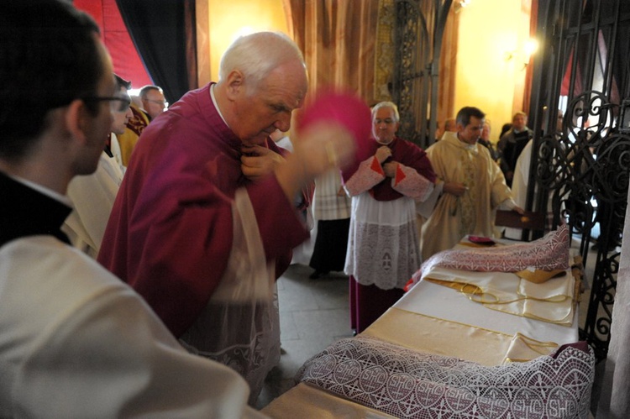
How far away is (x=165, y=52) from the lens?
5719 mm

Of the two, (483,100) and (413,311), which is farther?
(483,100)

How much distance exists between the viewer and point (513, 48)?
8016mm

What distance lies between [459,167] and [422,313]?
2.30 m

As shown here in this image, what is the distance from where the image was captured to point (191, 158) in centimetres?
129

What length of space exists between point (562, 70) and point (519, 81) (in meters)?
5.47

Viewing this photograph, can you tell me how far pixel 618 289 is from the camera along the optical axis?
4.27 feet

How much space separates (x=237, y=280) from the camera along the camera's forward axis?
1.24 metres

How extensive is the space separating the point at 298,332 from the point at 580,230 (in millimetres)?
2170

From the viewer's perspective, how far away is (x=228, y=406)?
0.68 m

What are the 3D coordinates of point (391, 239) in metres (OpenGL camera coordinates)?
(0.58, -0.23, -3.49)

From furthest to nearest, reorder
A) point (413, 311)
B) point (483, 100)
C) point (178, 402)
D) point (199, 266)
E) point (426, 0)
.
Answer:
point (483, 100)
point (426, 0)
point (413, 311)
point (199, 266)
point (178, 402)

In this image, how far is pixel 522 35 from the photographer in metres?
7.96

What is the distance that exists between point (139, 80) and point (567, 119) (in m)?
4.85

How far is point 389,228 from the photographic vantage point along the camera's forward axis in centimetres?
349

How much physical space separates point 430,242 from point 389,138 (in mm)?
1039

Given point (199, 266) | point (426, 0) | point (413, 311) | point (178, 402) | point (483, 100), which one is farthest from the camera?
point (483, 100)

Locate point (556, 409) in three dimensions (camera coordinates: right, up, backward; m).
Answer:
(0.61, -0.50, -1.16)

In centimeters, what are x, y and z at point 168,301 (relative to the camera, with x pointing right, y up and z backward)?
(-38, -24, -119)

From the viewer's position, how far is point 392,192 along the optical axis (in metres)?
3.48

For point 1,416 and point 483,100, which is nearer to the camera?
point 1,416

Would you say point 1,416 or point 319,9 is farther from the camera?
point 319,9

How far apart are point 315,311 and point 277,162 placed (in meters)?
3.00
